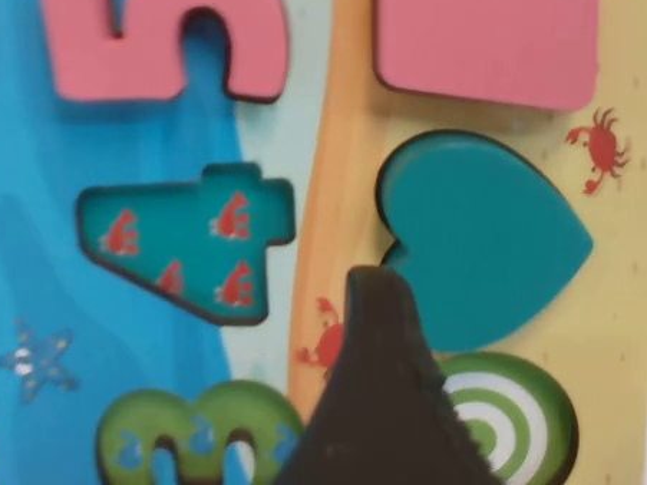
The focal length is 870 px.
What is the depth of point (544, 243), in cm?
14.0
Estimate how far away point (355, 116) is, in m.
0.144
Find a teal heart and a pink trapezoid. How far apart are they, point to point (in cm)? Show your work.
Teal heart: at (485, 238), depth ≈ 14.1 cm
Pink trapezoid: at (492, 3), depth ≈ 13.2 cm
Difference across the image ≈ 3.7 cm
Depth difference = 14.1 − 13.2 = 0.9 cm
Distance = √(difference across the image² + depth difference²) = √(3.7² + 0.9²) = 3.8 cm
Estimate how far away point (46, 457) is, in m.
0.160
